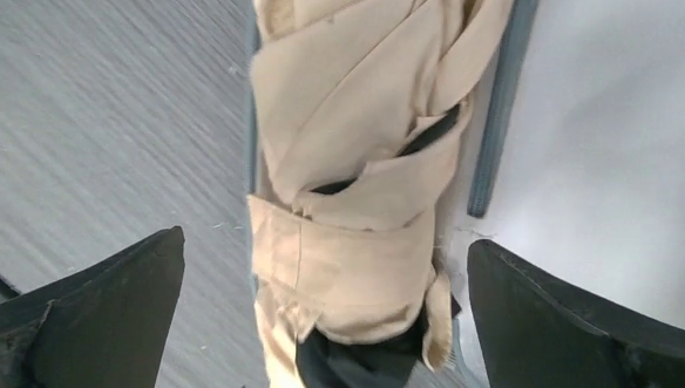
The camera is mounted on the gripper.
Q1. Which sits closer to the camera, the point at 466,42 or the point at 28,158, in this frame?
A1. point at 466,42

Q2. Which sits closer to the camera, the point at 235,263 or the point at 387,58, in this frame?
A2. point at 387,58

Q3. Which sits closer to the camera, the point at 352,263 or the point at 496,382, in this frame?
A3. point at 496,382

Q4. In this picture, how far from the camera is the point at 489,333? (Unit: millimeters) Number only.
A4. 130

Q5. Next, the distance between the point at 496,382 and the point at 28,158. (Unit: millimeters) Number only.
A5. 215

